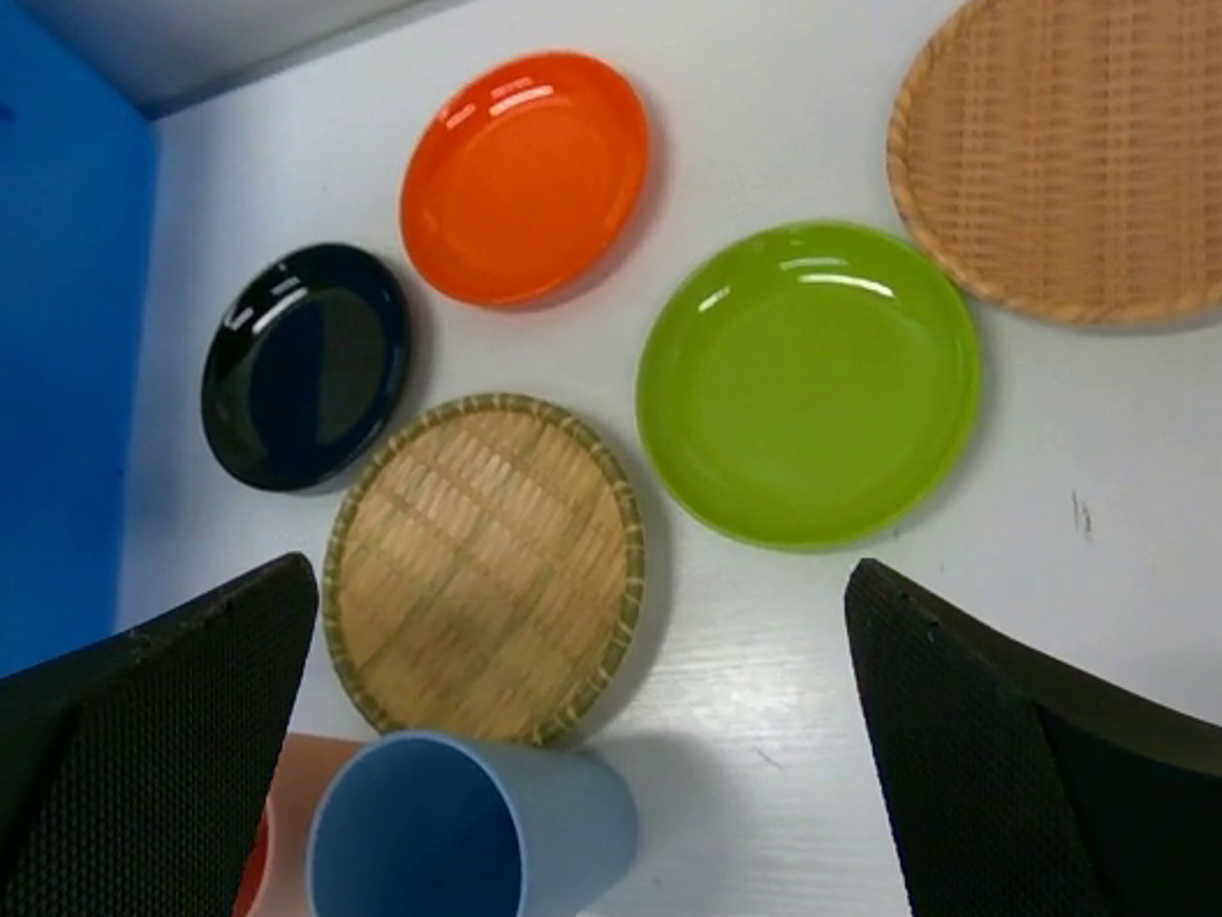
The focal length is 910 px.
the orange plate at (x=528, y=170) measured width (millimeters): 149
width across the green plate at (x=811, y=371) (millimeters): 149
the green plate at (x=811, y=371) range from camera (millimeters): 407
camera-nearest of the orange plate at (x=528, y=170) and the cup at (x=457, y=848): cup
